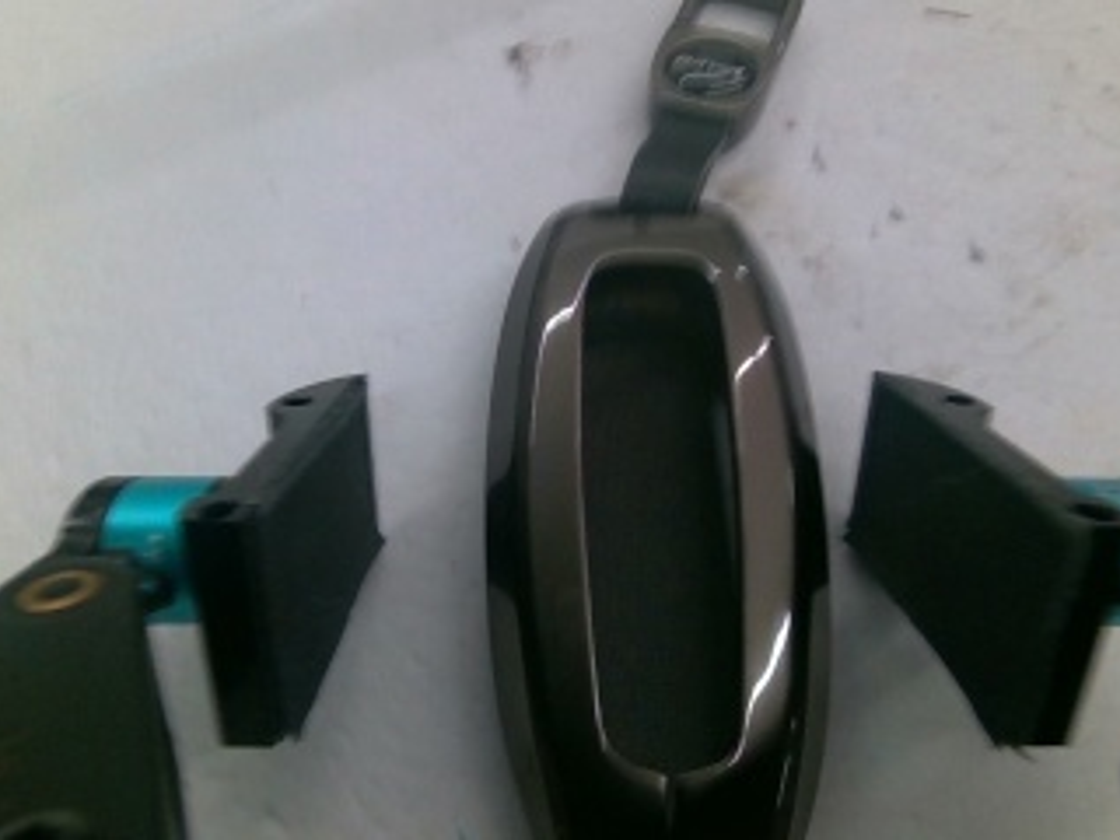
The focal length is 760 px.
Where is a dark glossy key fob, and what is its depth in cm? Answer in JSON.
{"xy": [656, 523], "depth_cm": 8.3}
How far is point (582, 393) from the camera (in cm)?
8.8
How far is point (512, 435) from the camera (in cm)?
8.5
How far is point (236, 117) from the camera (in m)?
0.14
